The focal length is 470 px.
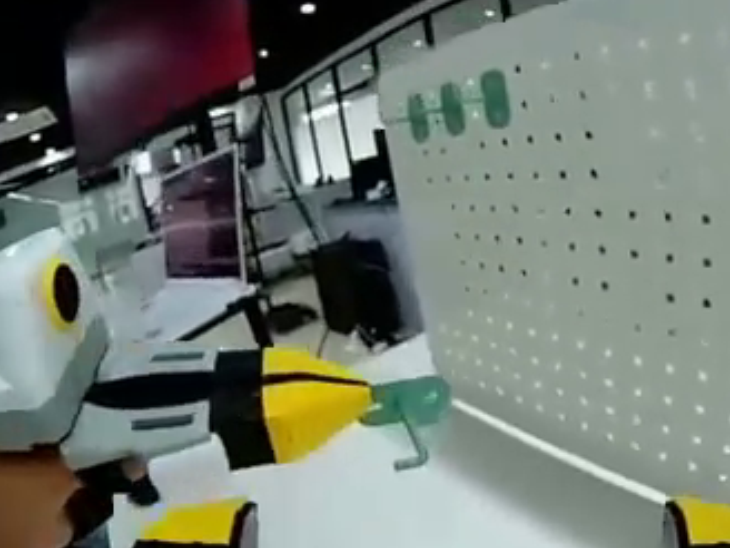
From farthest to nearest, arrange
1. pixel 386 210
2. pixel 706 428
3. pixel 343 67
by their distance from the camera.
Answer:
1. pixel 343 67
2. pixel 386 210
3. pixel 706 428

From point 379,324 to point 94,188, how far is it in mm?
4651

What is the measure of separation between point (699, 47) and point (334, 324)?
2.858 m

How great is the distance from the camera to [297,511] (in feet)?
1.334

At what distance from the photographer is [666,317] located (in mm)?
251

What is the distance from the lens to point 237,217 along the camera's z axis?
0.775 meters

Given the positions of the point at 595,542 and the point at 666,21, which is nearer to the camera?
the point at 666,21

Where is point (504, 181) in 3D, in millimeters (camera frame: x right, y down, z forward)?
(105, -72, 346)

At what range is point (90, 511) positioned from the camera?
18.0cm

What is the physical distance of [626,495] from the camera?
1.010 feet

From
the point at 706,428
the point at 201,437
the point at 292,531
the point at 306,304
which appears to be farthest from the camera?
the point at 306,304

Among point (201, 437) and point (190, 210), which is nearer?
point (201, 437)

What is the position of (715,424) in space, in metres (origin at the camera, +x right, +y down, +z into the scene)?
(0.223, 0.099, 0.232)

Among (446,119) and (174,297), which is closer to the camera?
(446,119)

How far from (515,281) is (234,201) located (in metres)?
0.548

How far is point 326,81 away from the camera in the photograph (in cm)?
564.1

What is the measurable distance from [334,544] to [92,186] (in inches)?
245.23

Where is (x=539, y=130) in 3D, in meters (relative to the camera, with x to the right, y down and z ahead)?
(0.118, -0.101, 0.299)

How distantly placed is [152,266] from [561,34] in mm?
3964

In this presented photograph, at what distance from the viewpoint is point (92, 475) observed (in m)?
0.150

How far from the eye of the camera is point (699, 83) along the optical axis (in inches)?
7.39

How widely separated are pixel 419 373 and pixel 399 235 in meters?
1.950

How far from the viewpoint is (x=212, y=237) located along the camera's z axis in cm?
83.6
